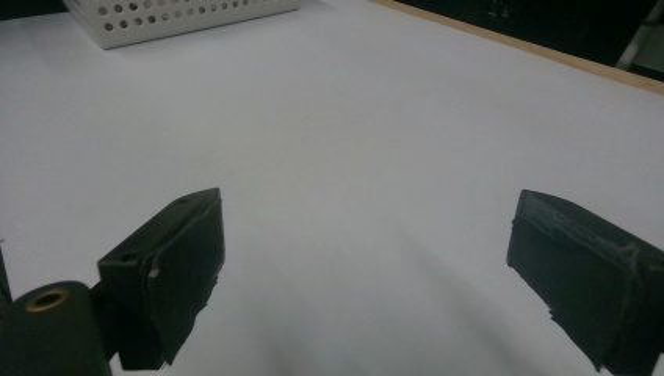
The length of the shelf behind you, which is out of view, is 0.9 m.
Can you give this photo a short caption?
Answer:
Open gripper over a bare white table
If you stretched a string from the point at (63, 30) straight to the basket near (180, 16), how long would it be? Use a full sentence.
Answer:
The point at (63, 30) and the basket near (180, 16) sit about 151 mm from each other.
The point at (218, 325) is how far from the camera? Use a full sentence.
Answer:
The distance between the lens and the point at (218, 325) is 154 mm.
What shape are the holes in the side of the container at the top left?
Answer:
The holes are round.
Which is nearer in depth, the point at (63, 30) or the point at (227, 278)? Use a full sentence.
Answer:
Between the point at (63, 30) and the point at (227, 278), the lens is nearest to the point at (227, 278).
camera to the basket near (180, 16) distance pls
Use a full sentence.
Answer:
The distance between the lens and the basket near (180, 16) is 400 mm.
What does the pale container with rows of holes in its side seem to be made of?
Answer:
Light-coloured plastic
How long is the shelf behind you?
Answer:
0.9 m
